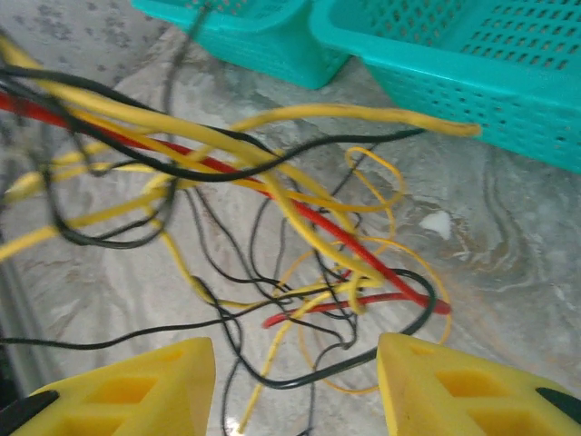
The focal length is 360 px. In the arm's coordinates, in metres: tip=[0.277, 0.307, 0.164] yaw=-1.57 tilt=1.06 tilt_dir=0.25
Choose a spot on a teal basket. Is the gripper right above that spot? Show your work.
Teal basket: pixel (495, 64)
Going straight down, the gripper lands at: (397, 398)
Offset right in the picture ≈ 0.083 m
Offset up in the picture ≈ 0.119 m
Picture right, in the arm's axes = (cos(yaw), sin(yaw)) = (cos(-1.57), sin(-1.57)) = (0.001, -1.000)
Picture up, in the arm's axes = (-sin(yaw), cos(yaw)) = (1.000, 0.001)
Move = offset right · picture right + offset up · picture up = 0.083 · (0.001, -1.000) + 0.119 · (1.000, 0.001) = (0.119, -0.083) m
Goal = tip + move = (0.277, 0.307) + (0.119, -0.083) = (0.396, 0.224) m
Length of the move = √(0.119² + (-0.083)²) = 0.145 m
Lined up (within 0.02 m)? 0.145 ≥ 0.02, so no
